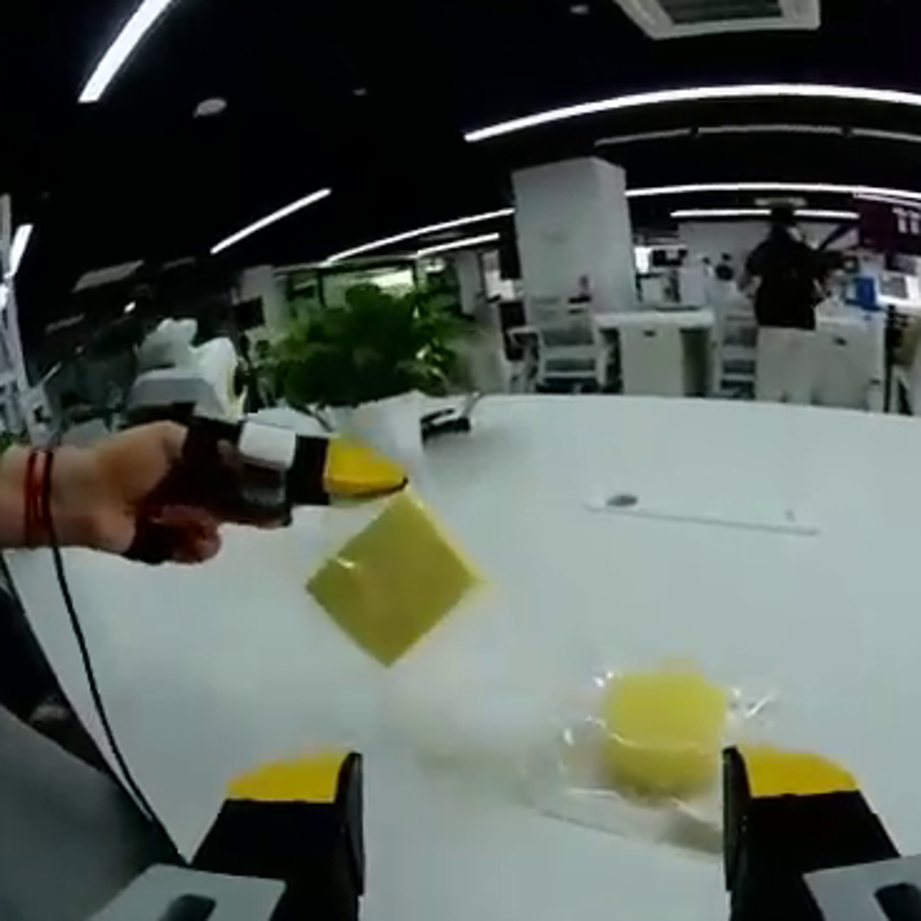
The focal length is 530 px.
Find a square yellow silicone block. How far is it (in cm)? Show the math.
Position in the image: (396, 576)
Endpoints: (343, 627), (445, 535)
Size in pixels = sqrt((445 - 343)^2 + (627 - 535)^2) = 137 px
Physical size: about 7.9 cm
Depth = focal length * physical size / size in pixels = 530 * 7.9 / 137 = 30.6 cm
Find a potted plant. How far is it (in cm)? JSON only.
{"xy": [356, 364], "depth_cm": 76.2}
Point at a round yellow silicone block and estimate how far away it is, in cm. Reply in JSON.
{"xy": [664, 714], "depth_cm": 29.4}
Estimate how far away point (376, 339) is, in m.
0.780
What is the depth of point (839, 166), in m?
4.241
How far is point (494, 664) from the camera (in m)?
0.416
